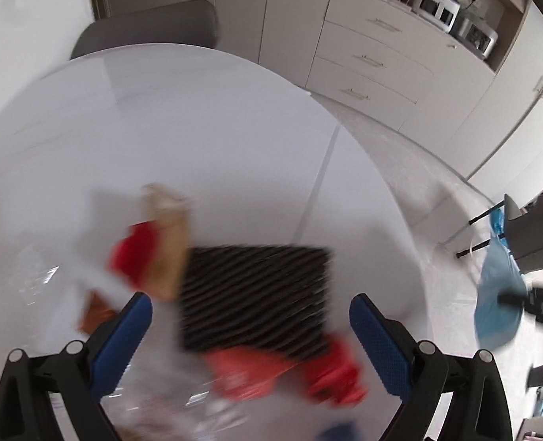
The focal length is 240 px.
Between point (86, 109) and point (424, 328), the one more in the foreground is point (424, 328).
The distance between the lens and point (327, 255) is 20.7 centimeters.
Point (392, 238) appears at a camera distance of 27.5 centimeters.
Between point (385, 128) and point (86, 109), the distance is 192.4 centimeters.
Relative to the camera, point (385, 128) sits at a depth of 168.6 centimeters.
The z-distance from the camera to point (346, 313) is 22.2 centimeters.
